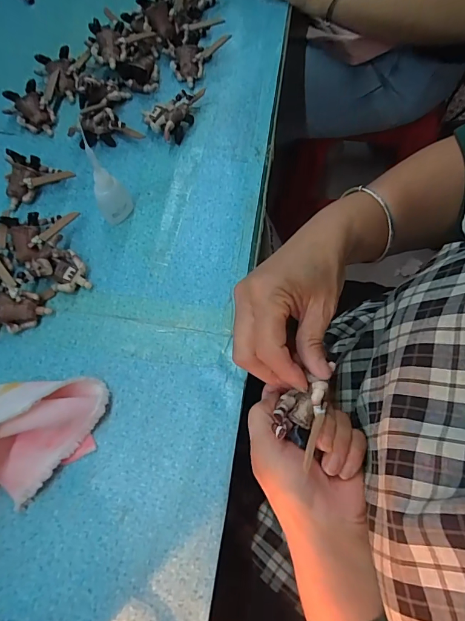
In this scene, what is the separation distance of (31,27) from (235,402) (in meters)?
0.574

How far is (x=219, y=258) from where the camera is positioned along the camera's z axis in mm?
407

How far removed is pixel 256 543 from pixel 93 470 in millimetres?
216

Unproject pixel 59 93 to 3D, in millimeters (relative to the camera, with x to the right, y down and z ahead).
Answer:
(-209, -263, 475)

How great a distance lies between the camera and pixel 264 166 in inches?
17.73

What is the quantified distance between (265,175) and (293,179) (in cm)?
71.2

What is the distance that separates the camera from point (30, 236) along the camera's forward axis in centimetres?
39.1

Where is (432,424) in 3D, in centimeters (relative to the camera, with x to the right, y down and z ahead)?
(10.9, 6.2, 21.5)

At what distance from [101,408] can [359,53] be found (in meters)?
0.694

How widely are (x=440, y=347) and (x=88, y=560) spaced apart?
31.0cm

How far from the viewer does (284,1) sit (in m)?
0.542

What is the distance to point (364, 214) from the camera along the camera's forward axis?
30.9 cm

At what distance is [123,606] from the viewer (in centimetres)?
30.5

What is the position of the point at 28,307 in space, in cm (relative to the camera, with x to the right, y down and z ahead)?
(-19.1, -0.3, 36.8)

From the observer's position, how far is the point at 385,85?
71.3cm

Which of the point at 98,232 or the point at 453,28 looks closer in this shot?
the point at 98,232

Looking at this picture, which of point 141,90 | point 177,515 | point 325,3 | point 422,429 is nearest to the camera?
point 422,429

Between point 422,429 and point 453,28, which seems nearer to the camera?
point 422,429

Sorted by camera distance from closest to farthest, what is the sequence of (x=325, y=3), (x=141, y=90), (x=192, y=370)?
(x=192, y=370) < (x=141, y=90) < (x=325, y=3)

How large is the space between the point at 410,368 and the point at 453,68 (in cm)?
73.2

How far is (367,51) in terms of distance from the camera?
66.3 cm

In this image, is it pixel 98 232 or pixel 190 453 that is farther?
pixel 98 232

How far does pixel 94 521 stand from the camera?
0.325 metres
